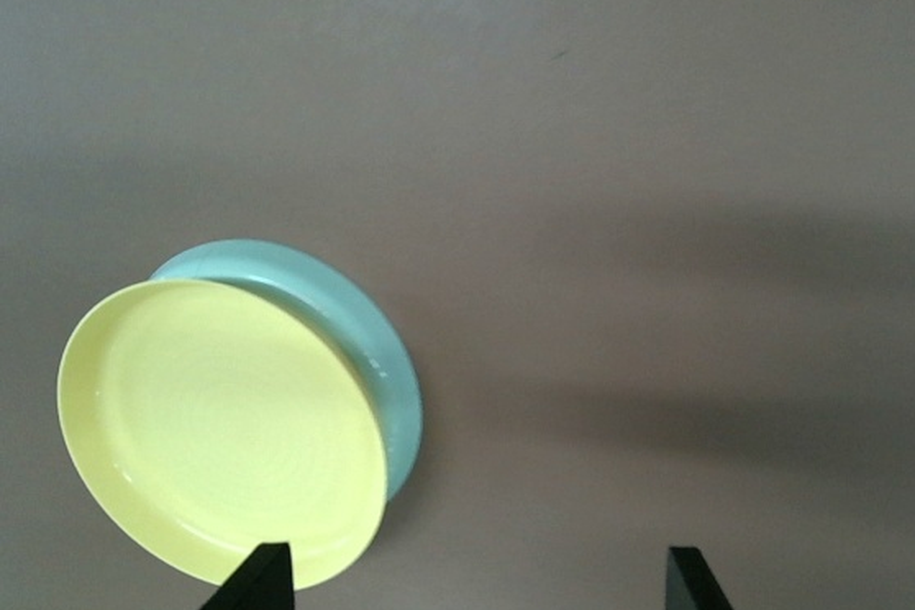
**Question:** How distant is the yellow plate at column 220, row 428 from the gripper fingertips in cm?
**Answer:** 24.3 cm

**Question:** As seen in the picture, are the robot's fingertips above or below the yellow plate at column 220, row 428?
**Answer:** below

